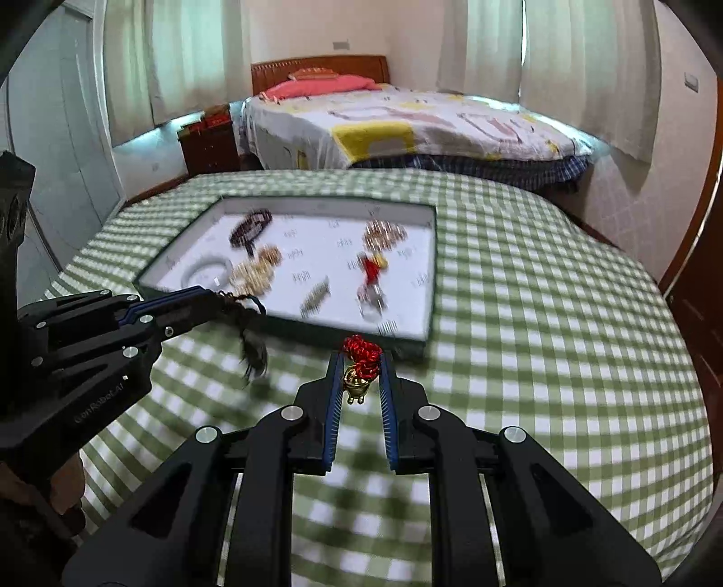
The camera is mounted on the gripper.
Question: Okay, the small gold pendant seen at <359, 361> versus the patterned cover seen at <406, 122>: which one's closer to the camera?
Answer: Looks like the small gold pendant.

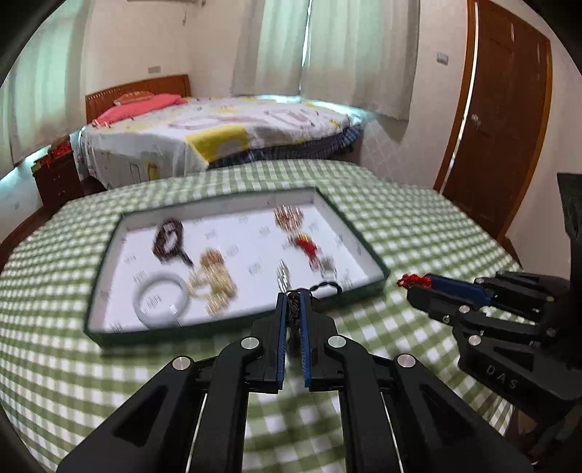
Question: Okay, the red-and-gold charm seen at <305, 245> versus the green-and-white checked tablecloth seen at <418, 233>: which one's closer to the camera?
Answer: Looks like the red-and-gold charm.

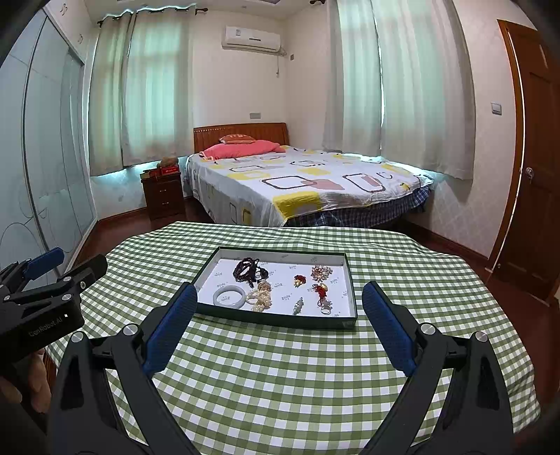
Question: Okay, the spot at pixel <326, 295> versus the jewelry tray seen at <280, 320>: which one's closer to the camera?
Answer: Looks like the jewelry tray seen at <280, 320>.

